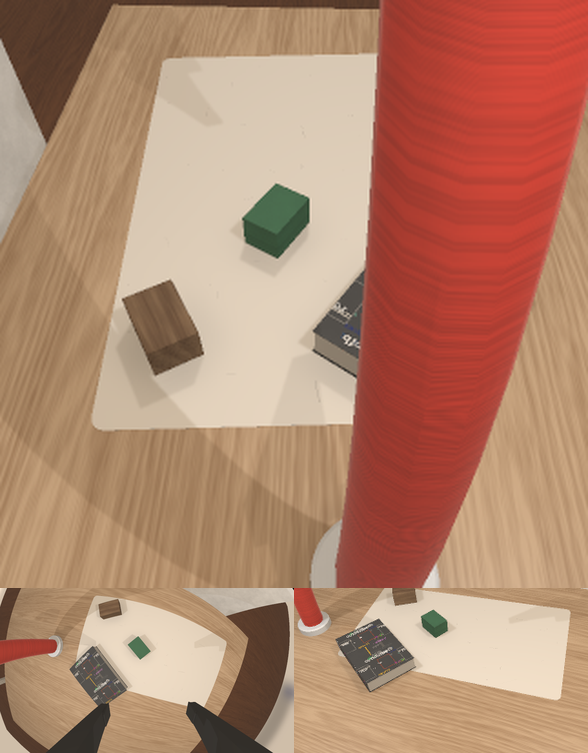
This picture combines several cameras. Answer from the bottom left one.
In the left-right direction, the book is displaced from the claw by six inches left.
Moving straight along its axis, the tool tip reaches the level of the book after ten inches.
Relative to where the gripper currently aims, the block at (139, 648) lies zero inches left and two inches up.
